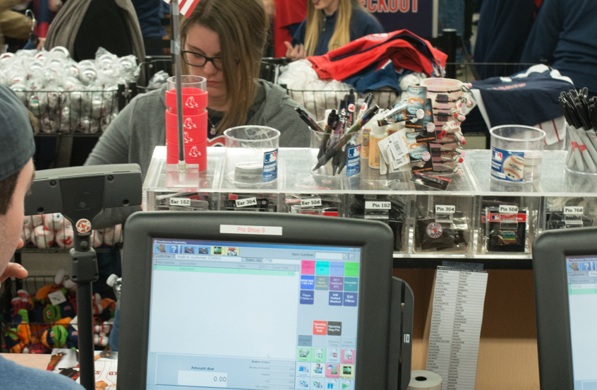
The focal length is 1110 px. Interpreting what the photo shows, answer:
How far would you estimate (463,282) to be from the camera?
227 cm

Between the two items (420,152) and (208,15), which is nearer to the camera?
(420,152)

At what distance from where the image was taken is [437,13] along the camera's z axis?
7.38 metres

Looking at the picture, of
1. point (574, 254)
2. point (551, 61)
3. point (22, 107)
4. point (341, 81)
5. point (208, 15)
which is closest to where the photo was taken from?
point (22, 107)

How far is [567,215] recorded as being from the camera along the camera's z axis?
228cm

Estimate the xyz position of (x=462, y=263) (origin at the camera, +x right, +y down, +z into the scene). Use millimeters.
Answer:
(338, 142, 2285)

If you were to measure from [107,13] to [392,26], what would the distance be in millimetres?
2426

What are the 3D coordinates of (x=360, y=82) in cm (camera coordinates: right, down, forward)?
(23, -42, 410)

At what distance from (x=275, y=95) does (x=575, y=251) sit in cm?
155

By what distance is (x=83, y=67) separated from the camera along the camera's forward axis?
14.2 feet

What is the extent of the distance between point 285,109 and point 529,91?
1040 millimetres

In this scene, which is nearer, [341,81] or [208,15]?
[208,15]

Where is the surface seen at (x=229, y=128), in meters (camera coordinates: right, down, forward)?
(-0.19, -0.18, 3.06)

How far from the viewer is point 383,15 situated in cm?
697

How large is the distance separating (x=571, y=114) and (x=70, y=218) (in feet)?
3.49

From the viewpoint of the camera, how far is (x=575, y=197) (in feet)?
7.44

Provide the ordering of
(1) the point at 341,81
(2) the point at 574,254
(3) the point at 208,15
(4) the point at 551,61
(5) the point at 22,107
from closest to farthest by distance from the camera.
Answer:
(5) the point at 22,107, (2) the point at 574,254, (3) the point at 208,15, (1) the point at 341,81, (4) the point at 551,61

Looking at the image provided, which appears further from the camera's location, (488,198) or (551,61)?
(551,61)

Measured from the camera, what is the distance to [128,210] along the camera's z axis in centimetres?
213

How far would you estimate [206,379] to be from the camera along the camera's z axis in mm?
2057

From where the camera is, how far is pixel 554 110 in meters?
3.96

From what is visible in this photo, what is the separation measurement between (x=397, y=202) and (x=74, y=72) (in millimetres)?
2307

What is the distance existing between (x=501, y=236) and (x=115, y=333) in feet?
2.70
